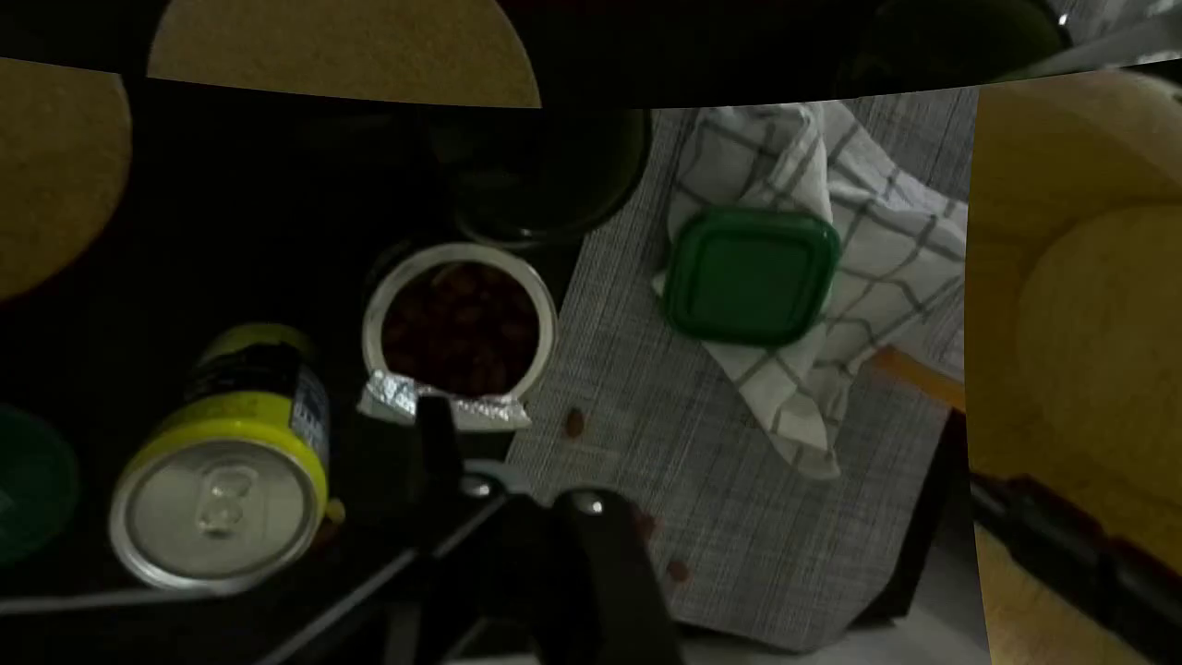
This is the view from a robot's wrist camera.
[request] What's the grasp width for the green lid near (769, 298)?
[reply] 79 millimeters
